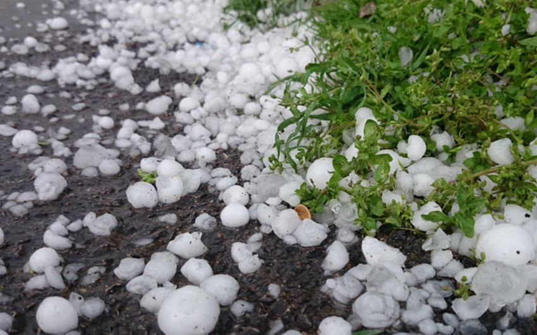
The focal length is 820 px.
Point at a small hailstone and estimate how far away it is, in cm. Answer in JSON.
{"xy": [381, 252], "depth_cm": 45.6}
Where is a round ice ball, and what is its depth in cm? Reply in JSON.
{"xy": [506, 244], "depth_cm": 43.2}
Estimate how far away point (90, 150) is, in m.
0.564
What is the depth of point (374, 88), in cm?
52.2
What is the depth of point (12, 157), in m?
0.571
